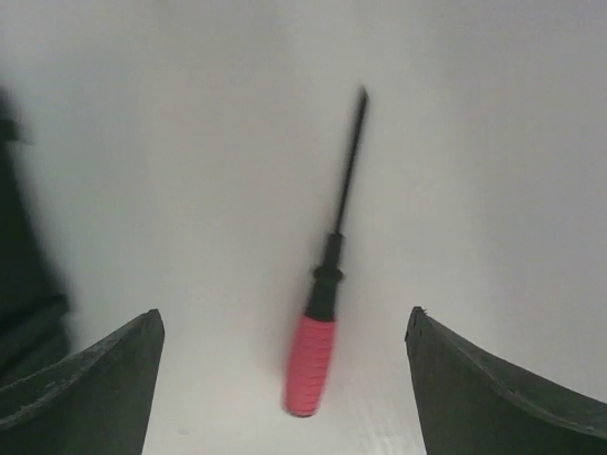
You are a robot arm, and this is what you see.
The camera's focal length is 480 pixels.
The gripper needs to line up with the screwdriver; what side-to-side move does that take? 1.4cm right
Question for the scene: gripper goes 2.6cm ahead in its facing direction — is the screwdriver still beyond it? Yes or no? Yes
